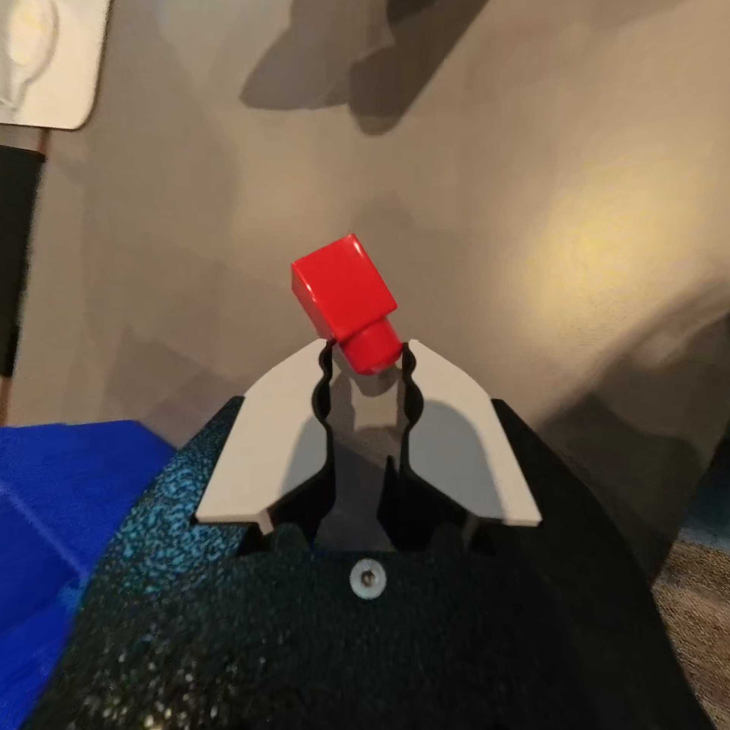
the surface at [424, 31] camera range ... 18.7 cm.
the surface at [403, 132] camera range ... 19.2 cm.
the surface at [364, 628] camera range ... 4.4 cm.
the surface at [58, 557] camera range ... 26.9 cm.
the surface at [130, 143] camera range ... 27.8 cm.
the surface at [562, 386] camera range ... 16.4 cm.
